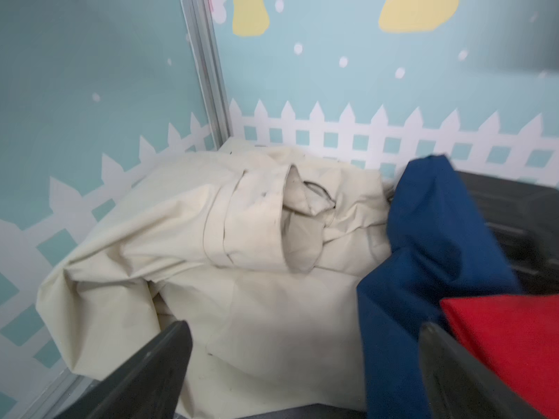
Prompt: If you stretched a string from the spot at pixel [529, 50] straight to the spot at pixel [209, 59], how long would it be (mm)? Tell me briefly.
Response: roughly 513mm

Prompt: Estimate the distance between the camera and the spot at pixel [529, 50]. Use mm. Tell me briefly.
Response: About 296mm from the camera.

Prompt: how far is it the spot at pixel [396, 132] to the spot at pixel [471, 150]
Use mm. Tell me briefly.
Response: Somewhere around 134mm.

